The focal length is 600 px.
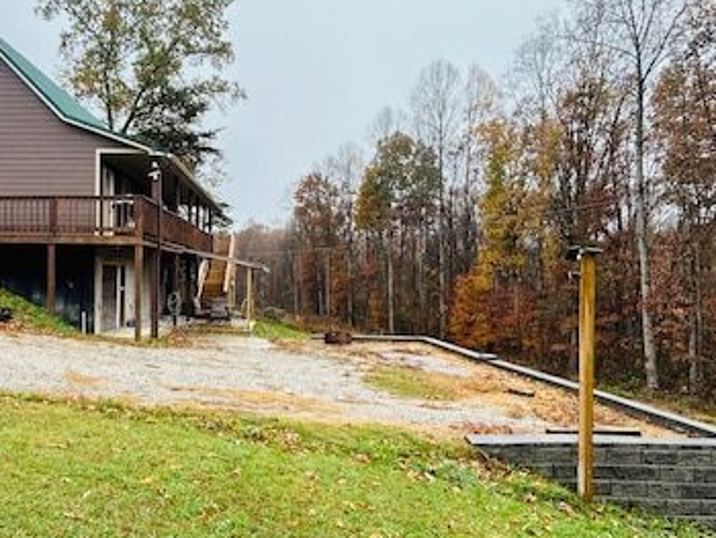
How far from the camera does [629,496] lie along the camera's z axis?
271 inches

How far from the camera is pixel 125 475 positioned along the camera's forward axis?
426 centimetres

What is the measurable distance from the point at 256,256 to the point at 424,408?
42.3 m

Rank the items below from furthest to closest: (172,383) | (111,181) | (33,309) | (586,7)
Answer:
(586,7)
(111,181)
(33,309)
(172,383)

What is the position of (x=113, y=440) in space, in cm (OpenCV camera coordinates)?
(-218, 154, 502)

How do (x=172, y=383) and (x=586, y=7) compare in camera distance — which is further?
(x=586, y=7)

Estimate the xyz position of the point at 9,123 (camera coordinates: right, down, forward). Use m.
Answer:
(-8.93, -3.75, 14.00)

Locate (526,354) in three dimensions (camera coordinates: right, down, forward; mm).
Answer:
(6382, 3410, 25505)

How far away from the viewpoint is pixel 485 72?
29.7 m

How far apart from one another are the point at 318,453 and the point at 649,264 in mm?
17877

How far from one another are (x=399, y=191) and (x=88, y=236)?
73.2ft

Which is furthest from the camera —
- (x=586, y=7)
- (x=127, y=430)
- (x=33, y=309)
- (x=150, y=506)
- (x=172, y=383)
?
(x=586, y=7)

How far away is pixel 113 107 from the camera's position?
2705 centimetres

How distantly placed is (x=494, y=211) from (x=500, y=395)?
53.4 ft

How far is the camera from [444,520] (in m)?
4.96

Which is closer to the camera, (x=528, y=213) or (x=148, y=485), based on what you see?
(x=148, y=485)

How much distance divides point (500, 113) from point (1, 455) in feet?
87.1

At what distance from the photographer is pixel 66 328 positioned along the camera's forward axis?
12.5 metres

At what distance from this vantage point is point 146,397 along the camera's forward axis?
7.16m

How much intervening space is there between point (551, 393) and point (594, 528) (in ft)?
19.2

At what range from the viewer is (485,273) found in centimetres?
2705

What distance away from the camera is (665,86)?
64.6ft

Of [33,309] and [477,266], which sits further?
[477,266]
